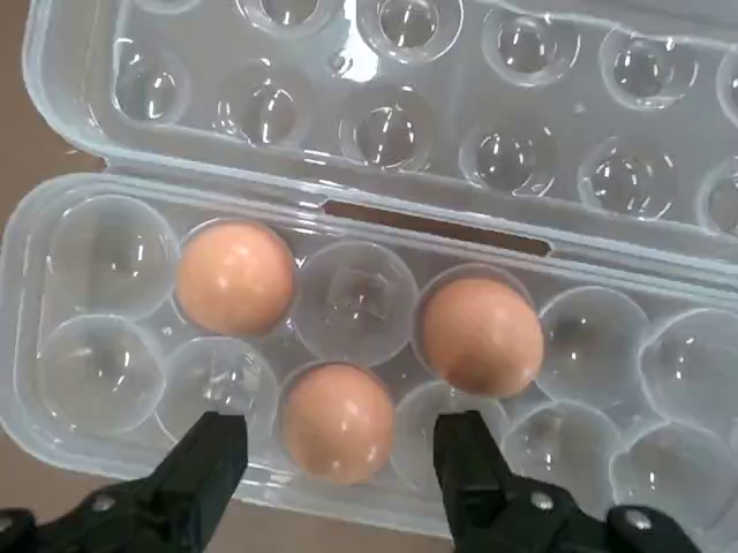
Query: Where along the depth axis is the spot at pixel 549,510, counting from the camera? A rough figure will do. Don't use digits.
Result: nine centimetres
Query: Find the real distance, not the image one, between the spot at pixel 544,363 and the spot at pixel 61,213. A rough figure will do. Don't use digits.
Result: twenty centimetres
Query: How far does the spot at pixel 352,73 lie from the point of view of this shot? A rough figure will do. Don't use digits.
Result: seventeen centimetres
